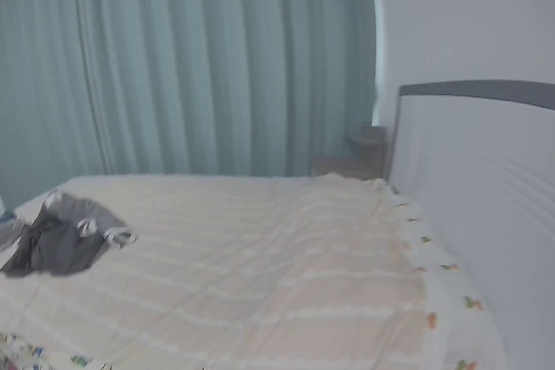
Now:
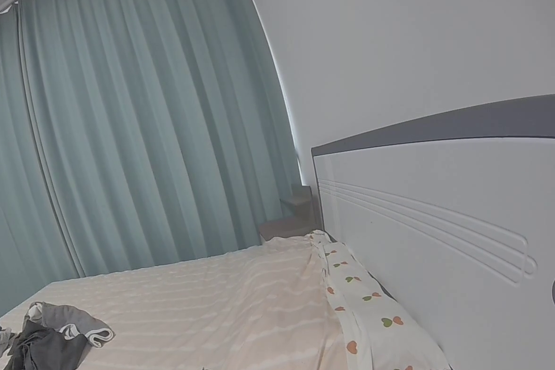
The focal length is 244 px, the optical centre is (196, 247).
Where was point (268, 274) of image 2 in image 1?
[331, 207]
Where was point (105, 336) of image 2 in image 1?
[125, 238]
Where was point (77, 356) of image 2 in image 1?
[91, 255]
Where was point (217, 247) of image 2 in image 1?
[263, 169]
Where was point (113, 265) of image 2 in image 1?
[146, 168]
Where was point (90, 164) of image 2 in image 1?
[137, 54]
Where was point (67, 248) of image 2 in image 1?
[99, 144]
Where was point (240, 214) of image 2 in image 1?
[296, 140]
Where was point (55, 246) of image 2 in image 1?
[86, 140]
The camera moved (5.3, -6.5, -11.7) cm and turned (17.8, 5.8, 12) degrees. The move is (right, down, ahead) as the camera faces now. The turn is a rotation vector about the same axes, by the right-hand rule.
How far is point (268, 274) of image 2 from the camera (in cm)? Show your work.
Match in image 1: (331, 207)
Lens distortion: too large to triangulate
Estimated depth ≈ 74.9 cm
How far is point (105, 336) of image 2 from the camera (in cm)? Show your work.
Match in image 1: (125, 238)
Lens distortion: too large to triangulate
Estimated depth ≈ 81.1 cm
